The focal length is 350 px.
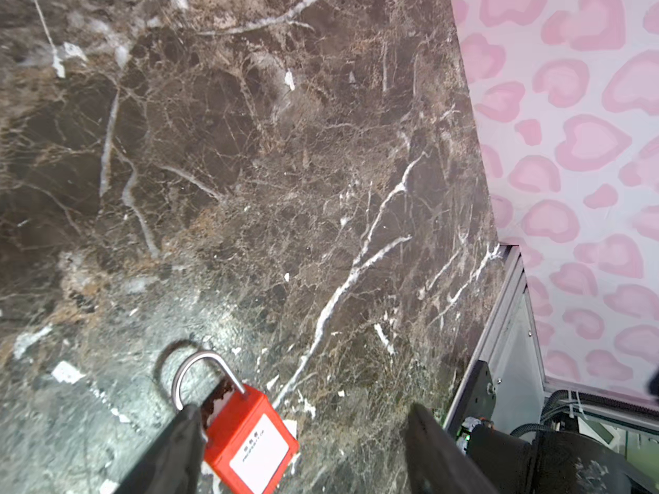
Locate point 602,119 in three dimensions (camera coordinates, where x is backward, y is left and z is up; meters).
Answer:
(-0.459, -0.337, 0.150)

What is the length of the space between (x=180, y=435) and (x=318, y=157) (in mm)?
194

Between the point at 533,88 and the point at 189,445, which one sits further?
the point at 533,88

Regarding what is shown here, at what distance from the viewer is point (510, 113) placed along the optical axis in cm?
50.9

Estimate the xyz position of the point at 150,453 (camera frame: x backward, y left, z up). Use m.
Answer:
(-0.075, 0.038, -0.041)

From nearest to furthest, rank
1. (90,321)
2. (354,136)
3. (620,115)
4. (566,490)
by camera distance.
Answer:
(90,321), (354,136), (566,490), (620,115)

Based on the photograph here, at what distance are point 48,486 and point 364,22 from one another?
1.084 feet

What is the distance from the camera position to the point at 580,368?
0.67m

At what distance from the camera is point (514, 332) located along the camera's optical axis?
0.57m

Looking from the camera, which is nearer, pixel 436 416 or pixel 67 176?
pixel 67 176

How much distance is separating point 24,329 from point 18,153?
0.06 metres

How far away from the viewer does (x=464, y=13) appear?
0.47m

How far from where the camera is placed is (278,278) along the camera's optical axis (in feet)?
0.72

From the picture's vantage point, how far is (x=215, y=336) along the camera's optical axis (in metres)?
0.19

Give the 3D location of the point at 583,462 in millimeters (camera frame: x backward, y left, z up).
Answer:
(-337, -218, -173)

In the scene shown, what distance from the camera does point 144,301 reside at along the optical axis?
6.28 inches

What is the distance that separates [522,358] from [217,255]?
577mm

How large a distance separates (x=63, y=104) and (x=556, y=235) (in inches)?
24.78

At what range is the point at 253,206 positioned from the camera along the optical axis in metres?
0.20

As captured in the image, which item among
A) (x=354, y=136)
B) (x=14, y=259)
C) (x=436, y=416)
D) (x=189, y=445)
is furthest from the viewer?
(x=436, y=416)

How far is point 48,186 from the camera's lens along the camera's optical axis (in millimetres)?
130

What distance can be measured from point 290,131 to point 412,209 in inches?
6.44

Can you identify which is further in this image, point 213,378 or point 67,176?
point 213,378
